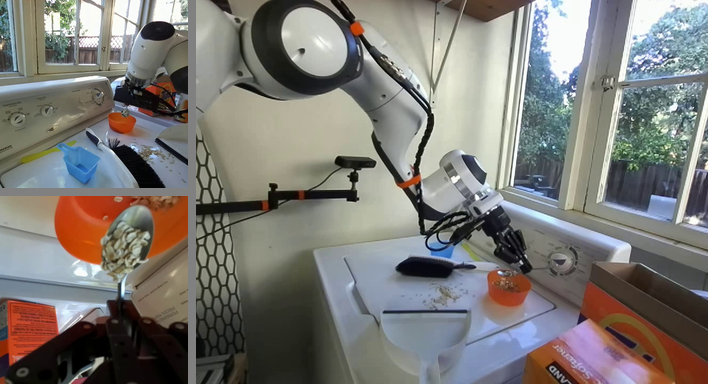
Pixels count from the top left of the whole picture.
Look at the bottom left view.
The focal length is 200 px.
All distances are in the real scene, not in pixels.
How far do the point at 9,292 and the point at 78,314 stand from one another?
0.160 m

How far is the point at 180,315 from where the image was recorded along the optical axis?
28.0 centimetres

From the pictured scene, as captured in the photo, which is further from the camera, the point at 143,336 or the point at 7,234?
the point at 7,234

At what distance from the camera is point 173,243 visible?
18.9 centimetres

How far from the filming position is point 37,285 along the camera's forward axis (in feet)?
1.173

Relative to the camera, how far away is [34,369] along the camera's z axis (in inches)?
3.30

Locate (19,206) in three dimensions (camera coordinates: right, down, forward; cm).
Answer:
(-6.9, -7.7, 17.8)

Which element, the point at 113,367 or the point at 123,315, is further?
the point at 123,315

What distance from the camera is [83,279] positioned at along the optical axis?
0.310m

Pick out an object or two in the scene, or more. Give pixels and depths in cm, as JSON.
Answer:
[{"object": "spoon", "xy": [143, 220], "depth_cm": 13.7}, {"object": "detergent box", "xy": [31, 325], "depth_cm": 32.4}]

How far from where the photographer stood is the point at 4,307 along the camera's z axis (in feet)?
1.025

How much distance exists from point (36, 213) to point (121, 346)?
0.154m

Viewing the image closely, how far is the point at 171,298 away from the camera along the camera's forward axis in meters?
0.283

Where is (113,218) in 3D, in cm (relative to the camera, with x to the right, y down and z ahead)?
(2.0, -7.5, 20.7)

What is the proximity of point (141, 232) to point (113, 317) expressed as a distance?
64mm

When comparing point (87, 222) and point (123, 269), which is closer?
point (123, 269)

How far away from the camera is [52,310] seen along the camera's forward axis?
14.65 inches

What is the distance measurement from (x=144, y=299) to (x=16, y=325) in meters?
0.209
